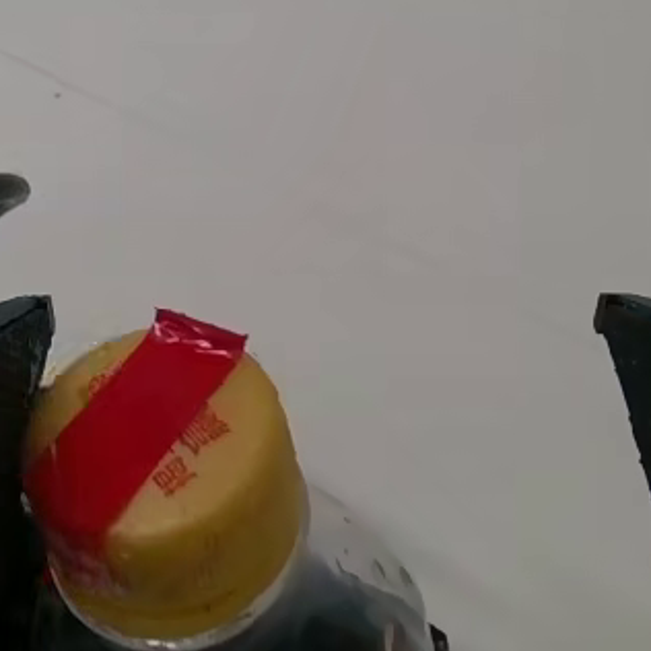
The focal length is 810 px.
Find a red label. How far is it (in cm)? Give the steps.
Pixel: (85, 478)
Endpoints: (57, 536), (227, 331)
Size in pixels = sqrt((227 - 57)^2 + (536 - 331)^2) = 266 px
Real size: about 2.8 cm
Distance from the camera = focal length * real size / size in pixels = 810 * 2.8 / 266 = 8.5 cm
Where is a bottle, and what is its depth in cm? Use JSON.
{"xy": [237, 608], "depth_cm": 8.4}
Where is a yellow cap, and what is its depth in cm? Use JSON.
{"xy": [204, 536], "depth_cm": 7.7}
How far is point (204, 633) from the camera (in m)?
0.084
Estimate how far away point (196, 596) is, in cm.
8.0
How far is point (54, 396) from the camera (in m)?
0.087
